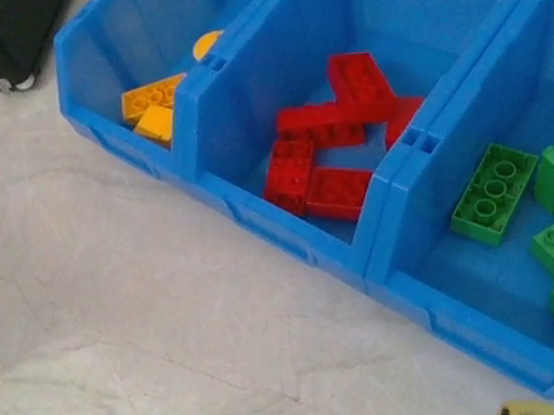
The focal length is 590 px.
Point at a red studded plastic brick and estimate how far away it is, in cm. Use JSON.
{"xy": [336, 189], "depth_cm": 43.0}
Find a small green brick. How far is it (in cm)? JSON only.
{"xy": [490, 198], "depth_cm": 38.3}
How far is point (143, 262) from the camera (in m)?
0.476
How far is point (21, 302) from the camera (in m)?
0.497
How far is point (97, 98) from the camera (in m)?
0.524
